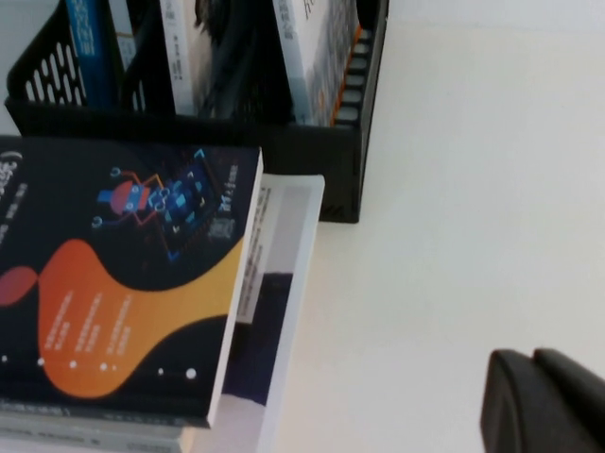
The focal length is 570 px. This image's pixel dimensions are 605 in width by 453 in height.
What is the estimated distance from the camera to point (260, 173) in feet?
1.182

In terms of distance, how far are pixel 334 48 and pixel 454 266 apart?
204 millimetres

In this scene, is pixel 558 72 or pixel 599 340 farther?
pixel 558 72

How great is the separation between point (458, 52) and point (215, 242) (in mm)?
349

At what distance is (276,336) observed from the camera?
0.322 m

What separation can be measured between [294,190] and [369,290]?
85mm

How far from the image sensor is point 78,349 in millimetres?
281

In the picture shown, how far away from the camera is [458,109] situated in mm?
498

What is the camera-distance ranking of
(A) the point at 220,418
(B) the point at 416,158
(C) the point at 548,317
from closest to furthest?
(A) the point at 220,418 → (C) the point at 548,317 → (B) the point at 416,158

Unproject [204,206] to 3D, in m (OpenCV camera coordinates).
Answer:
(-0.056, -0.019, 0.333)

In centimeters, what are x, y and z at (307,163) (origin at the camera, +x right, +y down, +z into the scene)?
(0.5, -5.1, 38.3)

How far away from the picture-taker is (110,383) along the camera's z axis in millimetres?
270

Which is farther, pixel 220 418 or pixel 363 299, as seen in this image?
pixel 363 299

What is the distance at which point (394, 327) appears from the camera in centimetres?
37.2

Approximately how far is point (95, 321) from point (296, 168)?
167mm

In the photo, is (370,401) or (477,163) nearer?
(370,401)

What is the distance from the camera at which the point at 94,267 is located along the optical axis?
31.0 centimetres

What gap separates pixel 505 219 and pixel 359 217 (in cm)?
10.6

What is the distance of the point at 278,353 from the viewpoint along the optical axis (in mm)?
316

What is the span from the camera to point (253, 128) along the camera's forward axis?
36.7 cm

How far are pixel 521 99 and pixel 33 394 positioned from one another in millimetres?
437

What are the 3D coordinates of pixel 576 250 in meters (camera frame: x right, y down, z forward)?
(0.192, 0.008, 0.403)

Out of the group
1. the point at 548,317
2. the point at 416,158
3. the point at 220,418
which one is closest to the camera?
the point at 220,418
